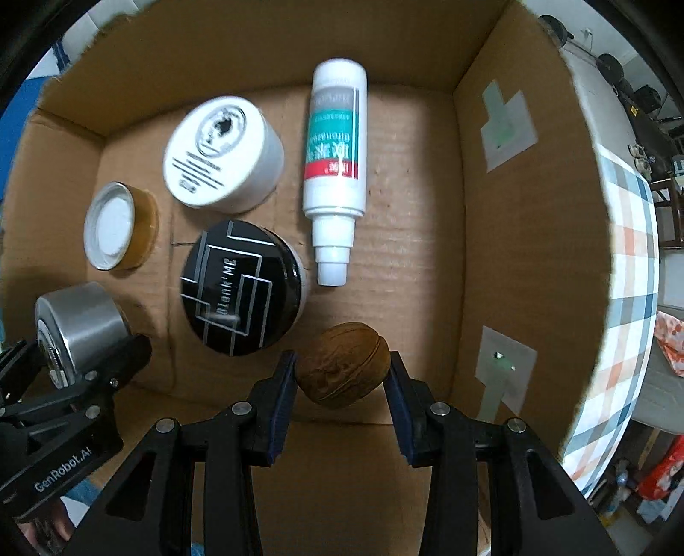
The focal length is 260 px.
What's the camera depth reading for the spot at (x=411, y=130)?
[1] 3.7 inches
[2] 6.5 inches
[2] 6.5 inches
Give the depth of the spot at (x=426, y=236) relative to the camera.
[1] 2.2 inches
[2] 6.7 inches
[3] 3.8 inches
[2] 6.7 inches
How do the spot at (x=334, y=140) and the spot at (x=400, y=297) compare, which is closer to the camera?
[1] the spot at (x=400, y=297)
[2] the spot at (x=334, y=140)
[2] the spot at (x=334, y=140)
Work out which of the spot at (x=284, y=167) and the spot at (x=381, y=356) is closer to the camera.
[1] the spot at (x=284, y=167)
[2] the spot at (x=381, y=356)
[2] the spot at (x=381, y=356)
